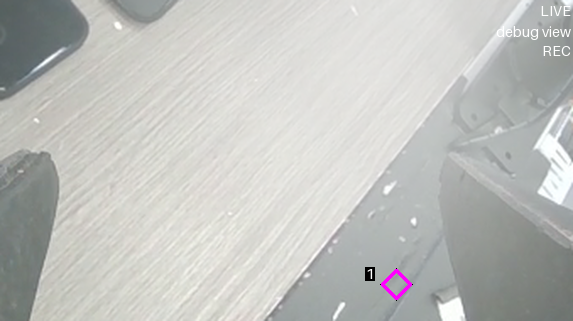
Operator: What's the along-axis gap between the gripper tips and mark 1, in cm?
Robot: 9.4 cm
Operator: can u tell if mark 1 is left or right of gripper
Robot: right
